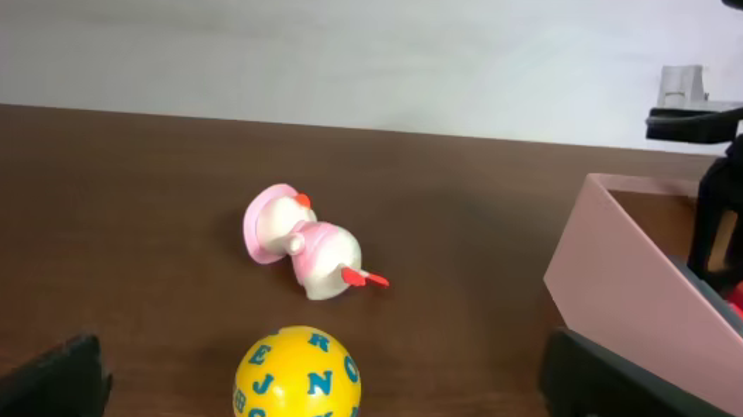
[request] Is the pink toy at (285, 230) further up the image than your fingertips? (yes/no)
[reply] Yes.
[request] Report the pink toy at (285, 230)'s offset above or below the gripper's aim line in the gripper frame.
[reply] 10.7 cm down.
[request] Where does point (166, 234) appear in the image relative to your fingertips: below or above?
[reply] Above.
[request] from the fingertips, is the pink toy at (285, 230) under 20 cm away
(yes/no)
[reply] No.
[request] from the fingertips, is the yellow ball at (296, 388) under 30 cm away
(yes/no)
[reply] Yes.
